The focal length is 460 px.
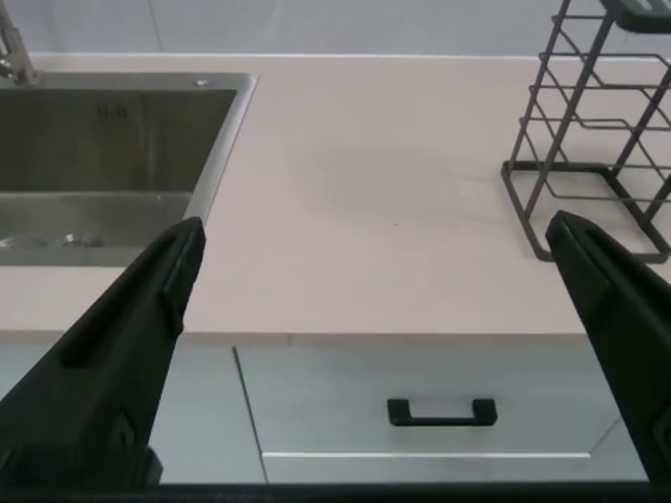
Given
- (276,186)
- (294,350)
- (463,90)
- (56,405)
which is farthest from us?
(463,90)

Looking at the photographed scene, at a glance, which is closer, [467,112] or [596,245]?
[596,245]

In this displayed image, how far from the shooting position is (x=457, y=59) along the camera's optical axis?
0.74 meters

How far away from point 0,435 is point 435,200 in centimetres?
41.8

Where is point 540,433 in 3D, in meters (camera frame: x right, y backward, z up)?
(0.206, -0.452, -0.185)

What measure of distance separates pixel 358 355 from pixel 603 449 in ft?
1.06

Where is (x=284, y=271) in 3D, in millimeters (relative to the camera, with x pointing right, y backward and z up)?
(-43, -375, -17)

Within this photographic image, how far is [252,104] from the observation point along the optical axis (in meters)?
0.62

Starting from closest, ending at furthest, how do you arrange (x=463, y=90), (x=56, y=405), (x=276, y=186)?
(x=56, y=405) → (x=276, y=186) → (x=463, y=90)

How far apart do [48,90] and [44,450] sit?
29.44 inches

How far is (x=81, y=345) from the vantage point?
0.275ft

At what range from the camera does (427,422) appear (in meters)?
0.43

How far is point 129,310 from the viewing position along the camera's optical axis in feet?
0.31

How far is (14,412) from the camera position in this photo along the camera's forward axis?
0.07 m

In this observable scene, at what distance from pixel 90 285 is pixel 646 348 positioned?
0.38 metres

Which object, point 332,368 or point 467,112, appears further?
point 467,112

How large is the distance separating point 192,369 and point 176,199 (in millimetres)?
417

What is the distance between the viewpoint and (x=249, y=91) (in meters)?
0.64

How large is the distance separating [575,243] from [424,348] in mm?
238

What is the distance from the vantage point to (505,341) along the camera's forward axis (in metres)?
0.33

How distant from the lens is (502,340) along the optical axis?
0.33 m

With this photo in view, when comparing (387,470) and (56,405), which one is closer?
(56,405)

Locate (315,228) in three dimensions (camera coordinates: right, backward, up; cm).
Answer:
(-2.0, -41.7, 2.1)
